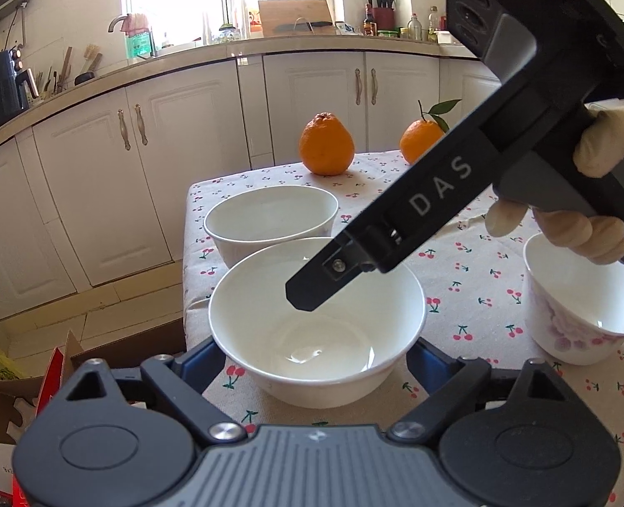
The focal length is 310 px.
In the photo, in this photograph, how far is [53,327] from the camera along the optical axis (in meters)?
0.985

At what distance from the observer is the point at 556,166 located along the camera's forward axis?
0.268 ft

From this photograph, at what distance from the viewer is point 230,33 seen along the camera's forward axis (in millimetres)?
1098

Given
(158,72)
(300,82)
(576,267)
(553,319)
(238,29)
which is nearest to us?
(553,319)

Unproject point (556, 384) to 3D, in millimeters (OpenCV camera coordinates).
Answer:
(72, 38, 64)

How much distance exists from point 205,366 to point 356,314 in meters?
0.099

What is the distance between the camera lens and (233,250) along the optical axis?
0.697 feet

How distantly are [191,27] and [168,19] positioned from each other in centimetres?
13.5

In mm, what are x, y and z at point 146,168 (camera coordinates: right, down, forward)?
(-560, -292, 925)

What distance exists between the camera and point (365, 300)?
7.11 inches

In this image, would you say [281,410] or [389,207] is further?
[281,410]

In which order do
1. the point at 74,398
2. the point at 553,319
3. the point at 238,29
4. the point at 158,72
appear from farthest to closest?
the point at 238,29
the point at 158,72
the point at 553,319
the point at 74,398

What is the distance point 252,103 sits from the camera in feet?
3.137

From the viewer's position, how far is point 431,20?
1.143m

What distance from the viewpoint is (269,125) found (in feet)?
3.344

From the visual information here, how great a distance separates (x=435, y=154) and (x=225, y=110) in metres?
1.024

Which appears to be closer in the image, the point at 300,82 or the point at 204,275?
the point at 204,275

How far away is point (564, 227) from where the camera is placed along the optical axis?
0.098 metres

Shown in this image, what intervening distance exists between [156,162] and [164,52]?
0.685 metres

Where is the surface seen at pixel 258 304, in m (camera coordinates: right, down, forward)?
(-0.031, 0.030, 0.179)

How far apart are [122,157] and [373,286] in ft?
3.357

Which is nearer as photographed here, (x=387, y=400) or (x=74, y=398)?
(x=74, y=398)

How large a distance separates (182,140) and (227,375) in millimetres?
957
